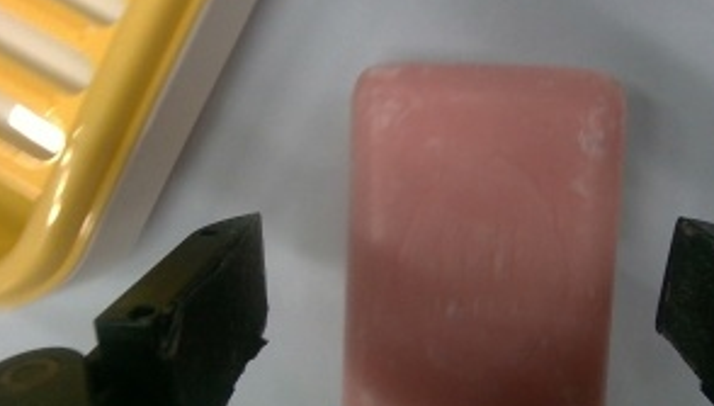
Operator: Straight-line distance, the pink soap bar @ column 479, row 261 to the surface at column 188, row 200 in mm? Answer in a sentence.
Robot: The Euclidean distance from the pink soap bar @ column 479, row 261 to the surface at column 188, row 200 measures 77 millimetres.
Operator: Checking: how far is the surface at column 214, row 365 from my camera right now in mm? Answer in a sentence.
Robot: The range from the camera to the surface at column 214, row 365 is 77 millimetres.
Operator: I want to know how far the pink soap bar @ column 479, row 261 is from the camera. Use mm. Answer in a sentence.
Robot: The pink soap bar @ column 479, row 261 appears at a camera distance of 98 millimetres.
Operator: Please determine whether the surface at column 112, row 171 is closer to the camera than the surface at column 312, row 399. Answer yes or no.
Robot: Yes
